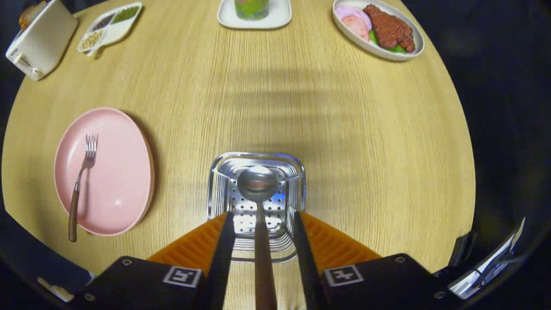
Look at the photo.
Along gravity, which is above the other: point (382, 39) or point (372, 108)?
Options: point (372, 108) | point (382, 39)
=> point (382, 39)
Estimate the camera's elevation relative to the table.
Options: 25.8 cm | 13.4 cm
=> 25.8 cm
